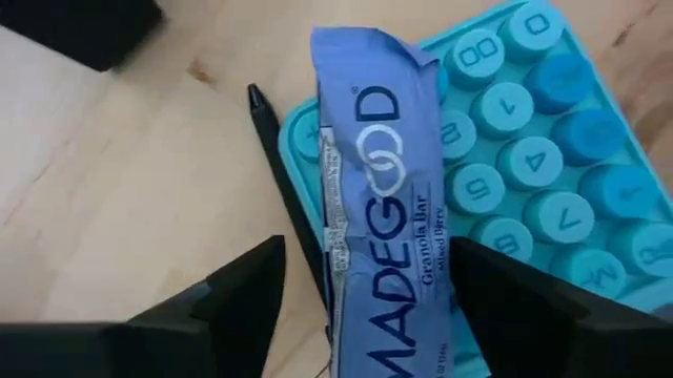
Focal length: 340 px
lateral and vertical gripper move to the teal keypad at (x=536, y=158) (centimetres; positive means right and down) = (5.2, -2.9)
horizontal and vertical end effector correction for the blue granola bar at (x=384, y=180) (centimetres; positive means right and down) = (0.2, -2.6)
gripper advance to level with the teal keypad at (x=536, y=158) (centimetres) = 0.7
